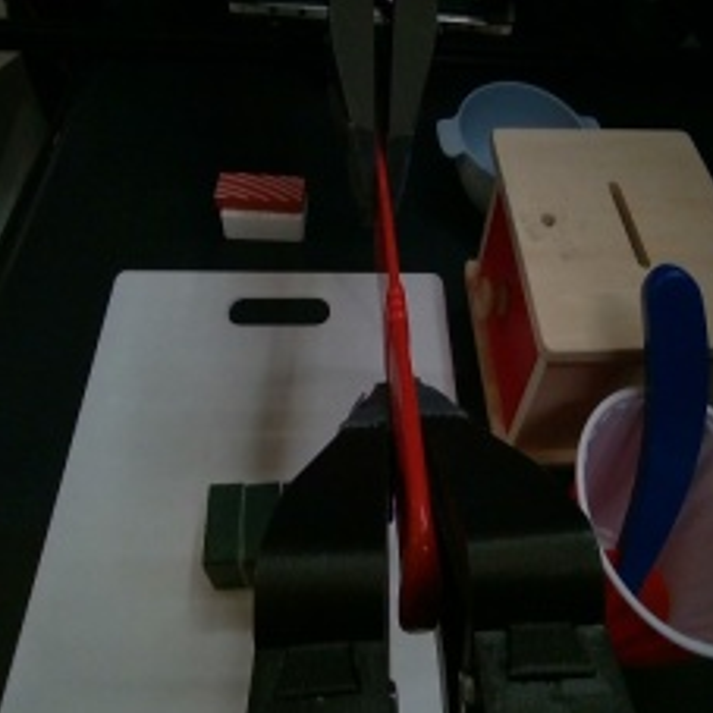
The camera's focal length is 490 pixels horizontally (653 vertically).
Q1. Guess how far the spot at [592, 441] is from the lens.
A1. Estimated at 240 millimeters.

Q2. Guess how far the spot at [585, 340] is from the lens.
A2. Estimated at 248 millimeters.

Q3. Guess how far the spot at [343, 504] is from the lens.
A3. Estimated at 83 millimeters.

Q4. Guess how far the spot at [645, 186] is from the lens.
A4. Estimated at 302 millimeters.

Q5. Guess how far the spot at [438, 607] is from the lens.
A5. Estimated at 91 millimeters.

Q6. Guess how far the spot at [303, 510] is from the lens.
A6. Estimated at 82 millimeters.

